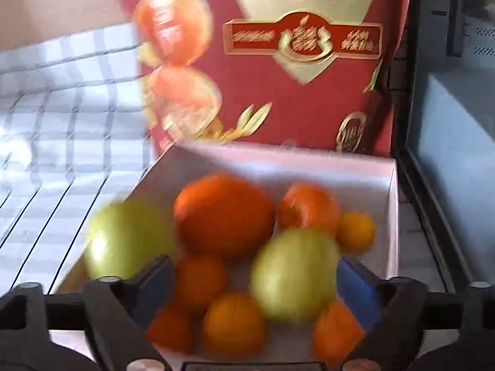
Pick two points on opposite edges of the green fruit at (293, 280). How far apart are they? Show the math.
Physical size: about 6.1 cm
Endpoints: (289, 321), (299, 227)
Size in pixels = sqrt((299 - 289)^2 + (321 - 227)^2) = 95 px
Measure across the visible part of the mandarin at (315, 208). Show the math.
Physical size: about 4.6 cm
Endpoints: (280, 203), (341, 213)
Size in pixels = sqrt((341 - 280)^2 + (213 - 203)^2) = 62 px
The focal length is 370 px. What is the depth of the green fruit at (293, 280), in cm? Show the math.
Distance from the camera = focal length * physical size / size in pixels = 370 * 6.1 / 95 = 23.8 cm
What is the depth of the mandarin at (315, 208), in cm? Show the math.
Distance from the camera = focal length * physical size / size in pixels = 370 * 4.6 / 62 = 27.5 cm
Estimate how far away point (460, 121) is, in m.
0.235
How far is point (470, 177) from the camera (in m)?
0.223
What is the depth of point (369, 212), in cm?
29.9
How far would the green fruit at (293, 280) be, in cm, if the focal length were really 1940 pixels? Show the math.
Distance from the camera = focal length * physical size / size in pixels = 1940 * 6.1 / 95 = 124.6 cm
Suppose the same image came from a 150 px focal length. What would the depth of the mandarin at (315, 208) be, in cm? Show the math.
Distance from the camera = focal length * physical size / size in pixels = 150 * 4.6 / 62 = 11.1 cm
